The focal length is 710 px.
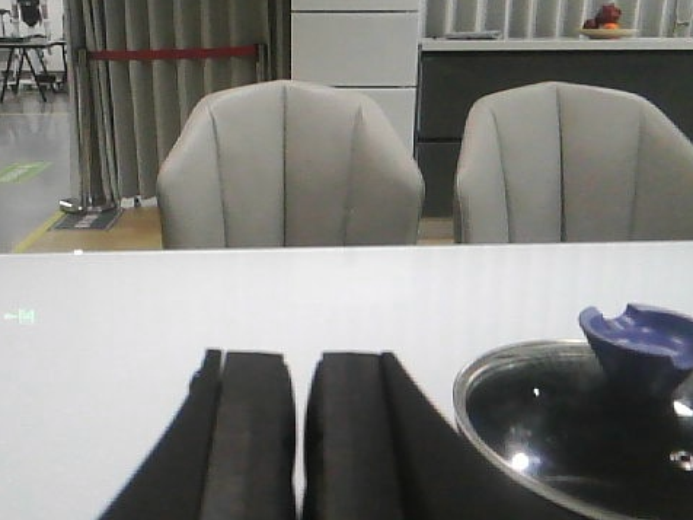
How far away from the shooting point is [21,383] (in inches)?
21.77

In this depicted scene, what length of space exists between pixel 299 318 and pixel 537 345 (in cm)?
30.6

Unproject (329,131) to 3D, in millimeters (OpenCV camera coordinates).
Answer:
(-32, -242, 1341)

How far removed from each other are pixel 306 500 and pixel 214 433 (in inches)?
0.59

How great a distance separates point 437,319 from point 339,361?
597 mm

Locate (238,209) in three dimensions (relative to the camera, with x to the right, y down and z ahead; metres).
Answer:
(-0.203, -0.095, 1.324)

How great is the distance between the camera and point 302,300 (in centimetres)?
73.4

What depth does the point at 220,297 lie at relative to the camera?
2.412 feet

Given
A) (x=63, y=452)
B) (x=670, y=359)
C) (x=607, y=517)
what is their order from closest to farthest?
(x=607, y=517), (x=670, y=359), (x=63, y=452)

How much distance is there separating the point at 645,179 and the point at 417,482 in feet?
4.565

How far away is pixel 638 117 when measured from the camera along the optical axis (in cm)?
136.9

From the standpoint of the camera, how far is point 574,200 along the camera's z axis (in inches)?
54.87

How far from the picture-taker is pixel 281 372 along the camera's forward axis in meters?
0.107

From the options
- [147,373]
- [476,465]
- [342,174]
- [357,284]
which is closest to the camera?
[476,465]

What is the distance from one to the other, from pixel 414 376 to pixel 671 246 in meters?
0.513

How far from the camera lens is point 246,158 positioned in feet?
4.345

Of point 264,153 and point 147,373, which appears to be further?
point 264,153

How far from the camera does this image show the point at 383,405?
4.00 inches

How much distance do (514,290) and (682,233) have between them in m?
0.687

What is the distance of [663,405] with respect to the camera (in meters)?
0.340

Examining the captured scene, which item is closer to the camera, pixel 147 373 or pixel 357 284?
pixel 147 373

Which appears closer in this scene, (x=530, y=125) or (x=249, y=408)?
(x=249, y=408)

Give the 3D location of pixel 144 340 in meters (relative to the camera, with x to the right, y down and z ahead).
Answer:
(-0.181, 0.072, 0.636)
